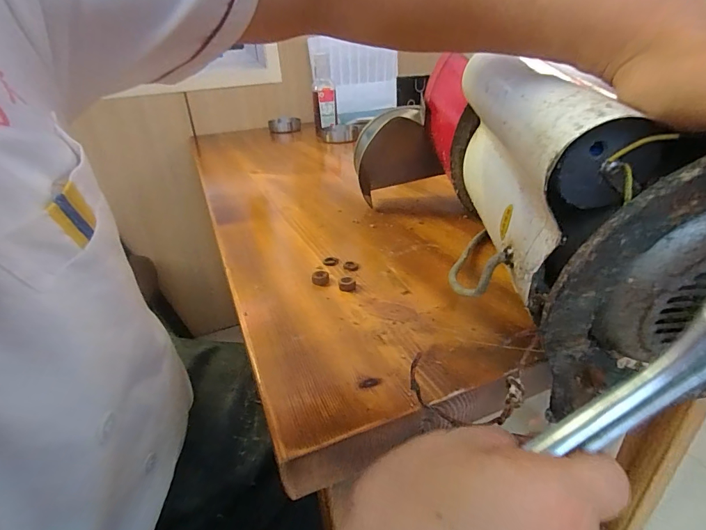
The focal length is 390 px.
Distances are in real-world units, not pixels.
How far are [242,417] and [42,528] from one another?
30.1cm

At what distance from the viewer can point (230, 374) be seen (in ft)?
1.825

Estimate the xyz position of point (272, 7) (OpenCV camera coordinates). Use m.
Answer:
(-0.058, -0.187, 0.283)

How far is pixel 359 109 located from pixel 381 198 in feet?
2.635

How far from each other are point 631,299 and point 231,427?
486 millimetres

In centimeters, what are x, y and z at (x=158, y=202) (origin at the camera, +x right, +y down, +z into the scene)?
(-61.0, -19.6, 121.9)

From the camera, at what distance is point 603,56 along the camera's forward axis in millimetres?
209

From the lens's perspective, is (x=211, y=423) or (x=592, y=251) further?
(x=211, y=423)

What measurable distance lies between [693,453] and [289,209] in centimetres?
123.7

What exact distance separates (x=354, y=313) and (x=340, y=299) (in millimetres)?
28

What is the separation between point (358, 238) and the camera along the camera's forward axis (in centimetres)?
49.6

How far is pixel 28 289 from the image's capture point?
19.5 centimetres

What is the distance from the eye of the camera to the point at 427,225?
0.519m

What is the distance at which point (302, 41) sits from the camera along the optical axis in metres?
1.253

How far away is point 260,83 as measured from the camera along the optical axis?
1.249m

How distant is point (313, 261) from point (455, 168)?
7.40 inches

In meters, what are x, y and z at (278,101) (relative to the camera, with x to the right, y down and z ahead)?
(-0.245, -0.539, 1.286)

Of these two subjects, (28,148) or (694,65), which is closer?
(694,65)

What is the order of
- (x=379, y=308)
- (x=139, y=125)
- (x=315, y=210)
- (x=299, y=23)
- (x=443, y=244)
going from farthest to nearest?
(x=139, y=125) → (x=315, y=210) → (x=443, y=244) → (x=379, y=308) → (x=299, y=23)

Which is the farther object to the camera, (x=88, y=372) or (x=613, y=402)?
(x=88, y=372)

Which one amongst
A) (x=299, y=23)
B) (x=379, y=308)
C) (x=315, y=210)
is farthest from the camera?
(x=315, y=210)

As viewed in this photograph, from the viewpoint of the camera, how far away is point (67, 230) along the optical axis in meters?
0.207

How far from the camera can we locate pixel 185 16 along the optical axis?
0.257 m
